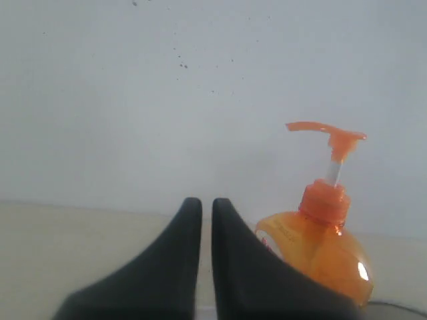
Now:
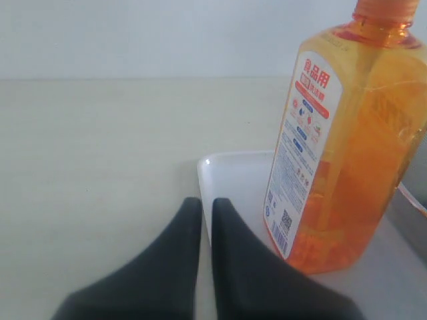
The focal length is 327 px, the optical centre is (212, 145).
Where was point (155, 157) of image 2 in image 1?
hidden
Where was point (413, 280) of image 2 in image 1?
out of view
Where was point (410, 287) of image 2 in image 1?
out of view
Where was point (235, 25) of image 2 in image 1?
[206, 173]
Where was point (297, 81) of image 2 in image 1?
hidden
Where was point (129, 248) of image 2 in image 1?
out of view
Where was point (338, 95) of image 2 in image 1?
hidden
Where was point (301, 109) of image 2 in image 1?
hidden
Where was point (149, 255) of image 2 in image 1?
on the gripper
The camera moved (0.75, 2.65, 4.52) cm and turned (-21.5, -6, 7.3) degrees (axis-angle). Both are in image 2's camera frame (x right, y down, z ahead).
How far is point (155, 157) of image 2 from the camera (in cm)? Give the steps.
Match in image 1: hidden, so can't triangulate
Estimated depth ≈ 46.4 cm
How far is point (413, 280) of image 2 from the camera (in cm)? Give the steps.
Match in image 1: out of view, so can't triangulate
Estimated depth ≈ 30.7 cm
